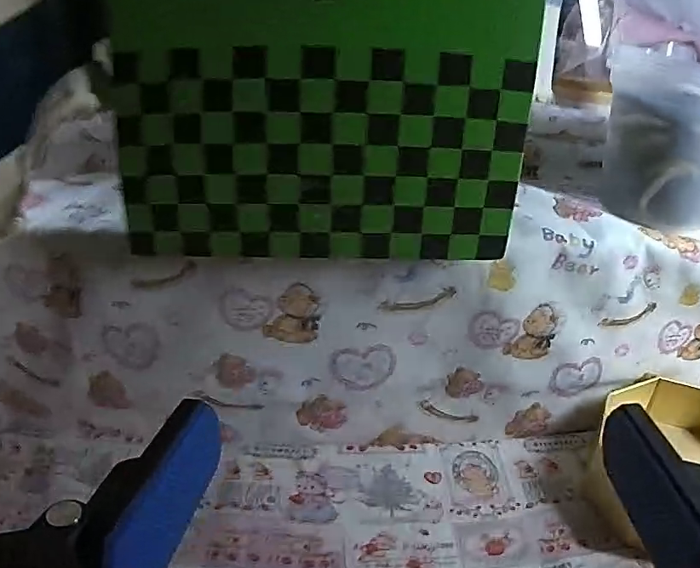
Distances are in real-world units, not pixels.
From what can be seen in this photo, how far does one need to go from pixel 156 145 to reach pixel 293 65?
65 millimetres

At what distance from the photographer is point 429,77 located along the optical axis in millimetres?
187

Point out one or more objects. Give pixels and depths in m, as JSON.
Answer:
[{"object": "lidded translucent tub", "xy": [670, 146], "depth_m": 0.247}, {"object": "Baby Bear sheet", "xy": [410, 325], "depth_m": 0.273}]

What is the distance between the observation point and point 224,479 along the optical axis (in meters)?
0.281

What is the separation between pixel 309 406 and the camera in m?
0.297

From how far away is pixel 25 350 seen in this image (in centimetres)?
27.3

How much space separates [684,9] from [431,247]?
381mm

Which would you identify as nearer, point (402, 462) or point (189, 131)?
point (189, 131)

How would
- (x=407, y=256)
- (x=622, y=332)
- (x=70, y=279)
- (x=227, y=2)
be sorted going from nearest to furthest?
(x=227, y=2)
(x=407, y=256)
(x=70, y=279)
(x=622, y=332)

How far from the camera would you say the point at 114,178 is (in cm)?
30.4

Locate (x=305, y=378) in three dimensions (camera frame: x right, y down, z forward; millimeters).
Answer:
(-25, 53, 287)

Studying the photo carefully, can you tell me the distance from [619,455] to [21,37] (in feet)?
0.948

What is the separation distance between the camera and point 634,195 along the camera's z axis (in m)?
0.273

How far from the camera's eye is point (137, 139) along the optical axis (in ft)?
0.641

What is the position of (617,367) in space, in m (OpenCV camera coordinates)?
(0.167, 0.055, 0.296)

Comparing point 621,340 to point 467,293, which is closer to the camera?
point 467,293

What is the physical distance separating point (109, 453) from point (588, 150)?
0.382 m

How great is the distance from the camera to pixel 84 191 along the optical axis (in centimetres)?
28.4
